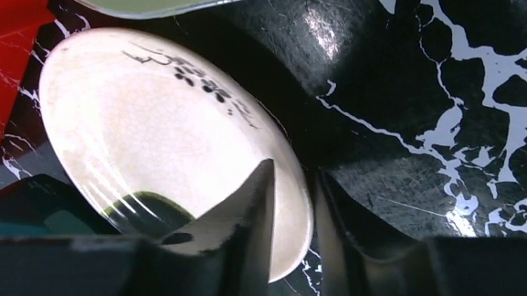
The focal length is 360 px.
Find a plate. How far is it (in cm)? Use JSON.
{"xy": [155, 133], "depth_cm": 17.0}
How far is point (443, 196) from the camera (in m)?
0.141
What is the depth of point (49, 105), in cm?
16.6
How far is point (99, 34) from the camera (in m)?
0.134
